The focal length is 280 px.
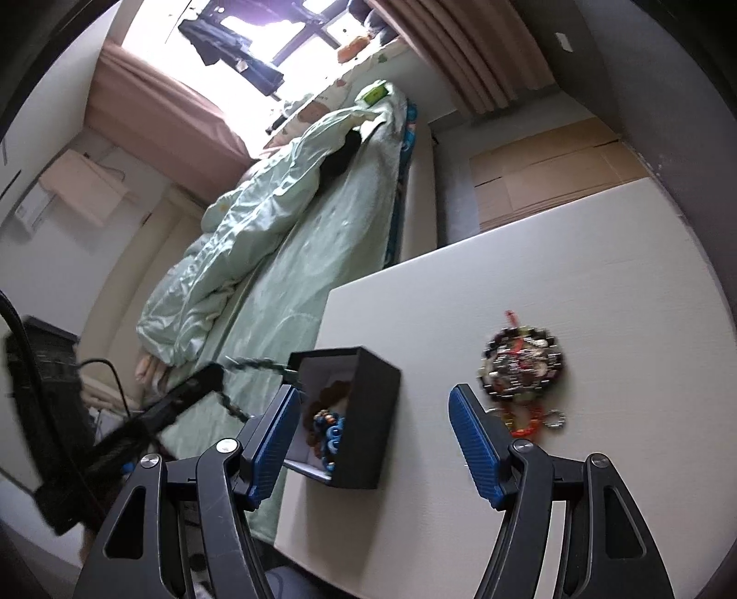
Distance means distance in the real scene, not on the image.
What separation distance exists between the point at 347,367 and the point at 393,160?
705mm

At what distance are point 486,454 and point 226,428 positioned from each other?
0.477 m

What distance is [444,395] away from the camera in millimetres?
221

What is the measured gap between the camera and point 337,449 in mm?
189

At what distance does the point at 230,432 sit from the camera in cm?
40.9

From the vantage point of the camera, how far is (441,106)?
4.096 feet

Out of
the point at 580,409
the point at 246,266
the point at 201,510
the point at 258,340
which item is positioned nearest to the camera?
the point at 201,510

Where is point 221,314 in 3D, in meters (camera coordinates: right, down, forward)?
(-0.480, -0.009, 0.814)

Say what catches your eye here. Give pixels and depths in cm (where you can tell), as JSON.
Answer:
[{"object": "bed", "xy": [295, 258], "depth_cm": 58.4}, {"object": "black box", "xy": [368, 405], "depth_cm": 22.1}, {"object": "round multicoloured charm", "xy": [523, 361], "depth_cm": 17.5}, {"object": "brown bracelet", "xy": [332, 396]}]

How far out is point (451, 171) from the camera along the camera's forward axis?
114.9 centimetres

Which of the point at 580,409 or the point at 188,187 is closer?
the point at 580,409

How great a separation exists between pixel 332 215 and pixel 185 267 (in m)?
1.066

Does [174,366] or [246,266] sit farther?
[174,366]

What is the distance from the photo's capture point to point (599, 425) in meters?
0.128

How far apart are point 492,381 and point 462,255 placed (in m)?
0.142

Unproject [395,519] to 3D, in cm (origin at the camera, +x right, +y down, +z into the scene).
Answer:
(1.9, 16.2, 18.4)

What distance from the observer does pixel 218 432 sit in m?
0.438

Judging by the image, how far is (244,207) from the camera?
42.54 inches
